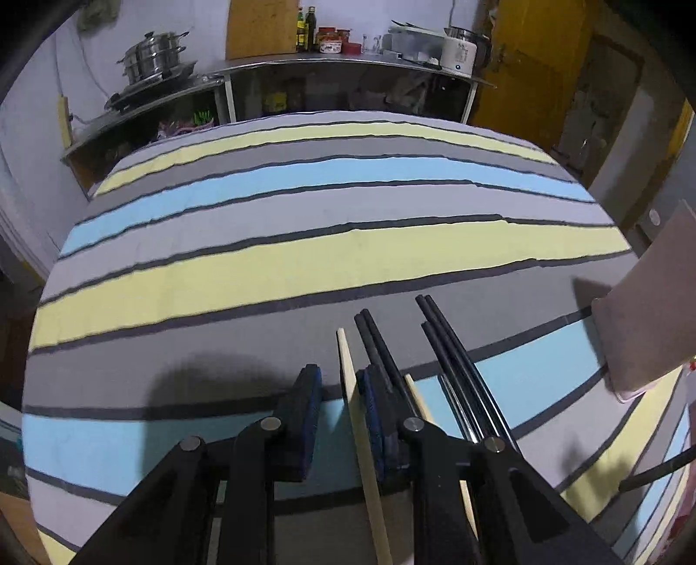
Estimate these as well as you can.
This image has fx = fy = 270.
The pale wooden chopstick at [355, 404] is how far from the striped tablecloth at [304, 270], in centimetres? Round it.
About 8 cm.
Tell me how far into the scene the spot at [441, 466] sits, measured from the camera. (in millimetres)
Around 58 mm.
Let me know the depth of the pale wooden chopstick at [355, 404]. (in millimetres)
118 mm.
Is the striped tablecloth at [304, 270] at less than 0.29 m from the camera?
yes
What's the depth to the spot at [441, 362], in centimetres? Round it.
13 cm, roughly.
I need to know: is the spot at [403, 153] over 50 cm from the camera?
no
